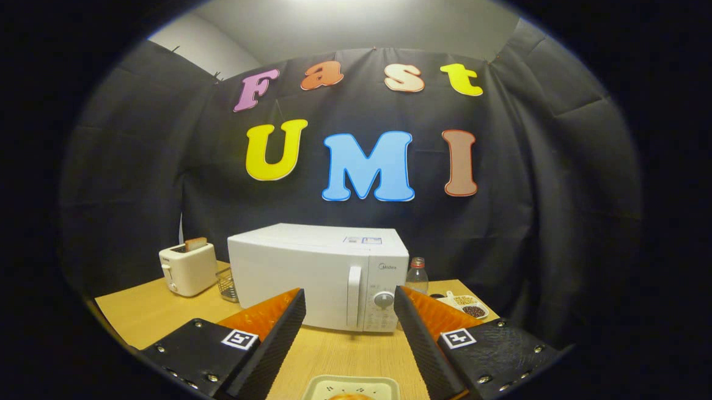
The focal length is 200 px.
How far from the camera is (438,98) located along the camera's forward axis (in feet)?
2.314

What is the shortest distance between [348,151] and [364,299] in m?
0.587

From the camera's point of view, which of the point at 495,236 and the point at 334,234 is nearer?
the point at 334,234

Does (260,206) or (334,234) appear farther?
(260,206)

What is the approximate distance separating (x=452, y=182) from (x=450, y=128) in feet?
0.841

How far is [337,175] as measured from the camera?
0.746 meters

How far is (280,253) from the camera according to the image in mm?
368

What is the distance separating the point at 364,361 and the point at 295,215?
2.088ft

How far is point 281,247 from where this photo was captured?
1.213ft

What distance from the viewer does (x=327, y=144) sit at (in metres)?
0.755

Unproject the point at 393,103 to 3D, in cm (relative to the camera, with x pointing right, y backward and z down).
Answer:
(15.5, -73.1, -46.1)

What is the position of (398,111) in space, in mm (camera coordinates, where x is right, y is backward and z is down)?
(173, -726, -413)

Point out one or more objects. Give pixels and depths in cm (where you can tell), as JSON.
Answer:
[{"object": "pale square plate", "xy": [322, 391]}, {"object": "bottle", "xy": [417, 275], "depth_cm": 37.8}, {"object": "round knob", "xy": [384, 299], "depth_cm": 34.4}, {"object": "wooden table", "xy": [139, 313]}, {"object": "white toaster", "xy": [187, 269], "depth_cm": 40.4}, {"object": "small wire rack", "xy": [227, 286]}]

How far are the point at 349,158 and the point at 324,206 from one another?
0.228 metres

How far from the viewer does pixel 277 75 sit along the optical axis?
2.727 feet

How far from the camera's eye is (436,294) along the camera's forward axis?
55.4 cm

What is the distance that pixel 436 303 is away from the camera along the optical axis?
0.363ft
